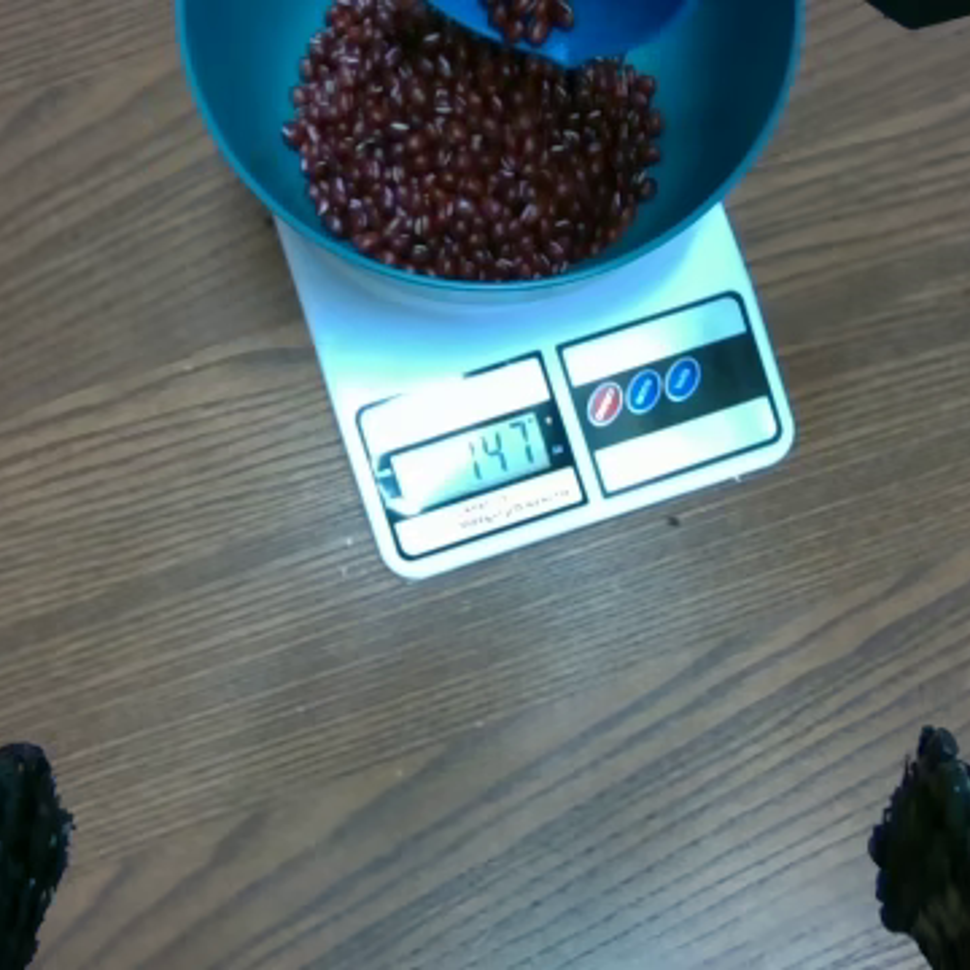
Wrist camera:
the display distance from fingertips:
21.2 centimeters.
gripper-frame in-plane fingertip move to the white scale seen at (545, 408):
Right by 1.9 centimeters / down by 3.6 centimeters.
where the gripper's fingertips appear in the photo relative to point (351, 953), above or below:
Above.
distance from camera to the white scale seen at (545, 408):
30.3 centimeters.
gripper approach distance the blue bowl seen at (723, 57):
23.0 centimeters.
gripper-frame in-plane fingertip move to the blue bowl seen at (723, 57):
Right by 7.3 centimeters / up by 7.4 centimeters.
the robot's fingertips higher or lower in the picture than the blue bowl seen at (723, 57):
Lower.
